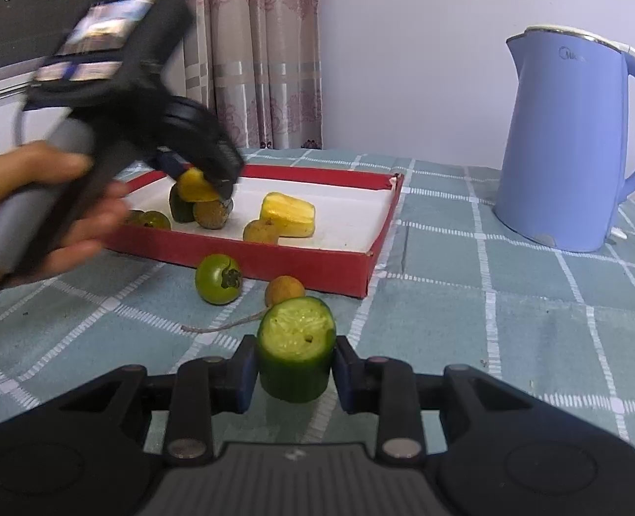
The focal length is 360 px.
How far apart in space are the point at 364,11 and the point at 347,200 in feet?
3.391

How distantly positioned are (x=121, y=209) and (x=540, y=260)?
35.3cm

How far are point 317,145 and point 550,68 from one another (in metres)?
1.150

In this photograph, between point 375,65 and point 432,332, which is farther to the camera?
point 375,65

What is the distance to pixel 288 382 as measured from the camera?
129 millimetres

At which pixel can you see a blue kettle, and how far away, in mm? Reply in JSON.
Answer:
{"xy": [567, 149], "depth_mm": 292}

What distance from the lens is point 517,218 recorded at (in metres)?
0.356

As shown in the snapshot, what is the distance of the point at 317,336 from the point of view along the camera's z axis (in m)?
0.129

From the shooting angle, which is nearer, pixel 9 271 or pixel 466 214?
pixel 9 271

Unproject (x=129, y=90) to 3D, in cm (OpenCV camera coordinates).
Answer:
(-9.1, -8.3, 15.0)

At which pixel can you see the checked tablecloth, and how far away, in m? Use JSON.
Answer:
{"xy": [528, 316], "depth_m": 0.235}

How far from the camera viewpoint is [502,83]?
0.950 m

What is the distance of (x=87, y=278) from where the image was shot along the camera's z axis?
27.7 centimetres

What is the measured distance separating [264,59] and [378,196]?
33.24 inches

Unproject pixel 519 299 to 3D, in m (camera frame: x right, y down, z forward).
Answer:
(0.158, 0.033, 0.254)

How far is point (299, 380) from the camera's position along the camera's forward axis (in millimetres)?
128

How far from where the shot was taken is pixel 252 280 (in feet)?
0.913

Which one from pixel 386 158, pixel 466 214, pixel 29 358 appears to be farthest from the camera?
pixel 386 158

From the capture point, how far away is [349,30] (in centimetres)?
112.8
